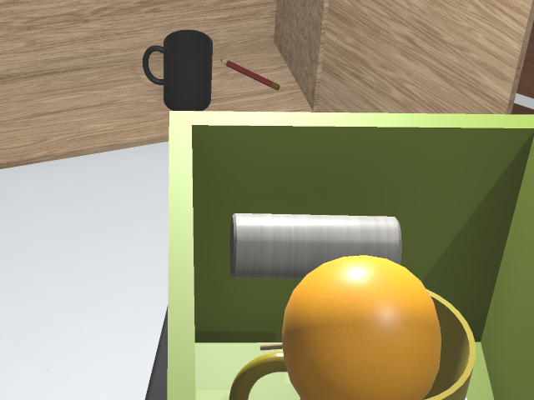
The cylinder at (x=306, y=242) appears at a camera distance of 619 millimeters.
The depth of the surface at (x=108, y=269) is 1806 millimeters.
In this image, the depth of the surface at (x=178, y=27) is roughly 2137 millimeters.
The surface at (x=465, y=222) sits 689 millimeters from the camera.
